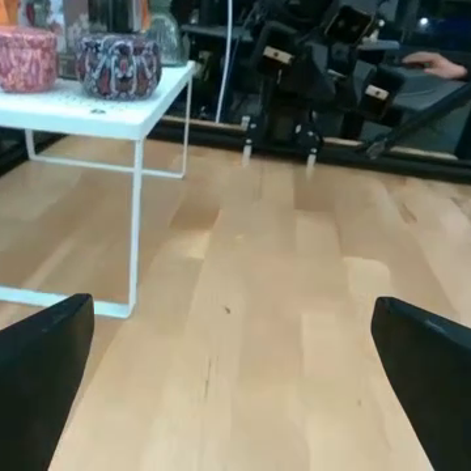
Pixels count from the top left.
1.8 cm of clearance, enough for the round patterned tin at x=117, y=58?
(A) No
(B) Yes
A
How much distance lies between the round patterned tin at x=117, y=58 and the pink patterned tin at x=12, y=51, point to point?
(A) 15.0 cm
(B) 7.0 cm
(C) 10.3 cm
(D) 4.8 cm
B
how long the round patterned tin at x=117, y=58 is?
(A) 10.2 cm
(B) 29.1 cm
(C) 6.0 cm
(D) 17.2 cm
C
